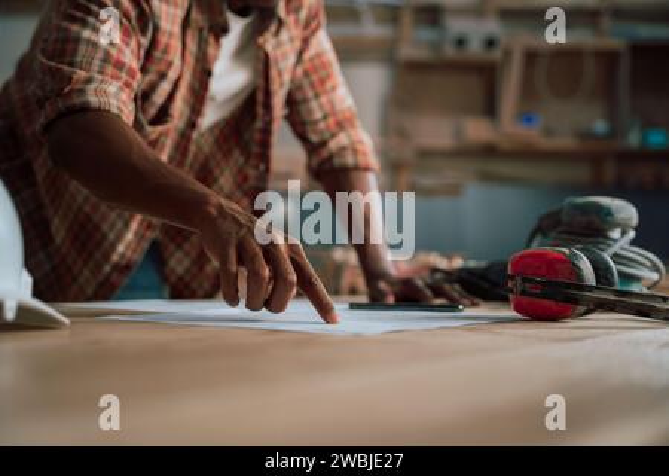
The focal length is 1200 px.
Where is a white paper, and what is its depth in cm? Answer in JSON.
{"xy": [315, 325], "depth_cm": 162.0}
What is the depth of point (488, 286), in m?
2.02
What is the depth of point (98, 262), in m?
2.28
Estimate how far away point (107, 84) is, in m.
1.87
